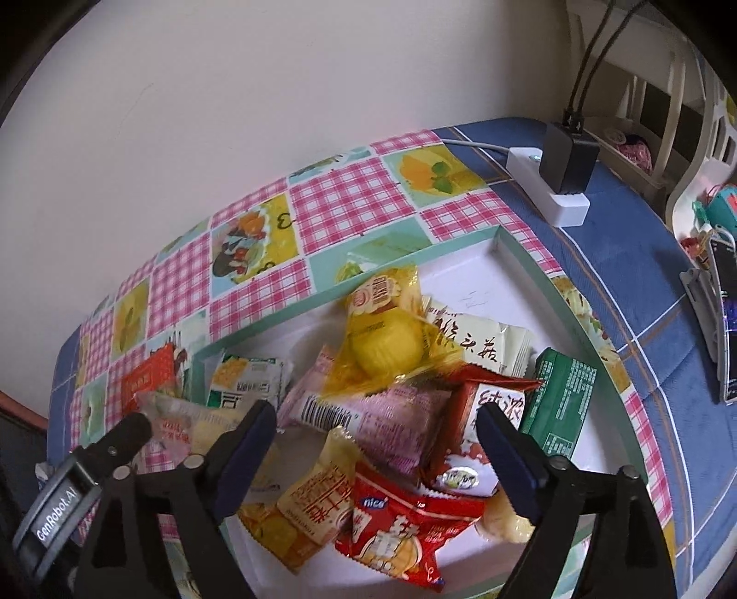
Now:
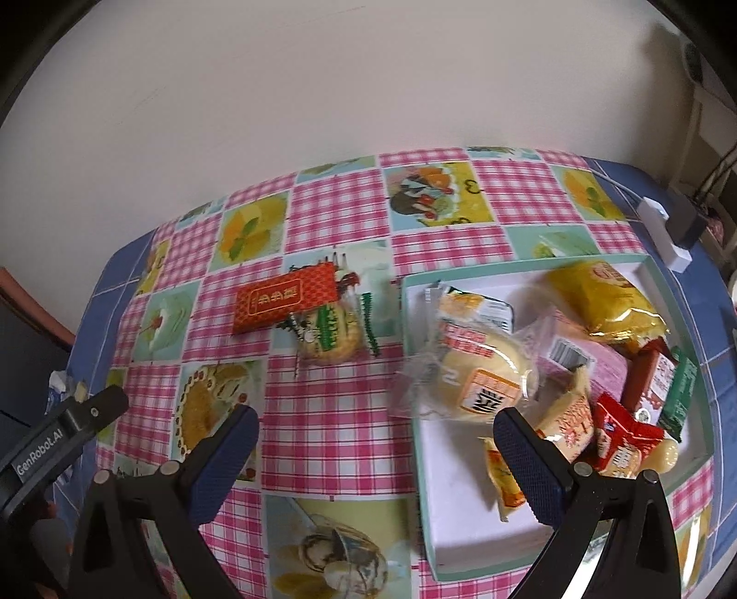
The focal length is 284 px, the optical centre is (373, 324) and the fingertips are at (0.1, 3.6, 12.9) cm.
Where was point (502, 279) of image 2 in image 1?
[293, 324]
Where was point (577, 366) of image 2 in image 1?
[332, 426]
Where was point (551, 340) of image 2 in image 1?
[301, 399]
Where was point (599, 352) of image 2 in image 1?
[366, 404]
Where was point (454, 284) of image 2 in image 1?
[234, 349]
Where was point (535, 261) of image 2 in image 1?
[324, 292]
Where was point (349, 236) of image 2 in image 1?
[183, 312]
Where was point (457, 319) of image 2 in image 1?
[224, 390]
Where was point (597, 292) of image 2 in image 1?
[351, 328]
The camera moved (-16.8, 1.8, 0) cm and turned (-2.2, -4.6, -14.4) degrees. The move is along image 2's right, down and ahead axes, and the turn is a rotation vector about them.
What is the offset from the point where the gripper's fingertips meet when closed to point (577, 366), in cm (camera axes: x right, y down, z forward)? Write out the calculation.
Same point in image 1: (332, 426)
Lens distortion: too large to triangulate
Depth ≈ 16.1 cm
Right of the camera ≈ 14.4 cm
Down from the camera ≈ 2.9 cm
From the fingertips = (right, down, depth) − fingertips = (14.4, 2.9, 16.1) − (0.1, 3.6, 12.9) = (14.3, -0.7, 3.2) cm
Between the fingers? no
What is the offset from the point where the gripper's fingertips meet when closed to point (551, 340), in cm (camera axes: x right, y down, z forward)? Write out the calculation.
Same point in image 1: (301, 399)
Lens distortion: too large to triangulate
Depth ≈ 17.5 cm
Right of the camera ≈ 12.8 cm
Down from the camera ≈ 1.1 cm
From the fingertips = (right, down, depth) − fingertips = (12.8, 1.1, 17.5) − (0.1, 3.6, 12.9) = (12.7, -2.5, 4.6) cm
Between the fingers? no
